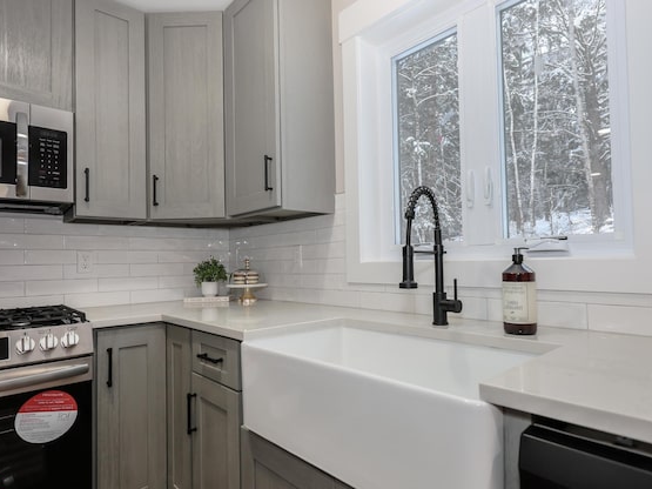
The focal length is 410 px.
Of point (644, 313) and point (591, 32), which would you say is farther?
point (591, 32)

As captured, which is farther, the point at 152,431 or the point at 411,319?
the point at 152,431

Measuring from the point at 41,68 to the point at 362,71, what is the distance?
4.92 feet

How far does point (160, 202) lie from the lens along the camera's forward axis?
7.42ft

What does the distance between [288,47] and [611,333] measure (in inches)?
68.7

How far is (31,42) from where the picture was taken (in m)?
1.94

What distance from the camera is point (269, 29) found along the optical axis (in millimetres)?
1938

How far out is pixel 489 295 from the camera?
1.46m

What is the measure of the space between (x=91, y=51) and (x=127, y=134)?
1.38 ft

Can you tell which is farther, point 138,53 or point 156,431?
point 138,53

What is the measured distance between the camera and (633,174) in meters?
1.13

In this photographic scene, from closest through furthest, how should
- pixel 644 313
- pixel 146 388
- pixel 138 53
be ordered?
pixel 644 313 → pixel 146 388 → pixel 138 53

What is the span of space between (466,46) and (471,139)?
38 centimetres

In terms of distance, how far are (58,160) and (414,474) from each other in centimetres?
202

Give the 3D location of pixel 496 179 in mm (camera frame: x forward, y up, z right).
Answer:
(1518, 245, 642)

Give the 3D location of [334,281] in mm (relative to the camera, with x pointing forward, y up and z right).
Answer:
(2098, -189, 44)

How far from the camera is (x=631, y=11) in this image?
1.14 meters

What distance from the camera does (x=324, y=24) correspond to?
2.11 meters

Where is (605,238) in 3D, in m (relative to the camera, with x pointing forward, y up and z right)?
(1.24, 0.02, 0.87)

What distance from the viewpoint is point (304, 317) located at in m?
1.68

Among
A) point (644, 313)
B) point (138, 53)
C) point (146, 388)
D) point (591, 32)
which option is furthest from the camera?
point (138, 53)

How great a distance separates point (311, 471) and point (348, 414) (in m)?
0.28

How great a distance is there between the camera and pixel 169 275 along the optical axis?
2.61 metres
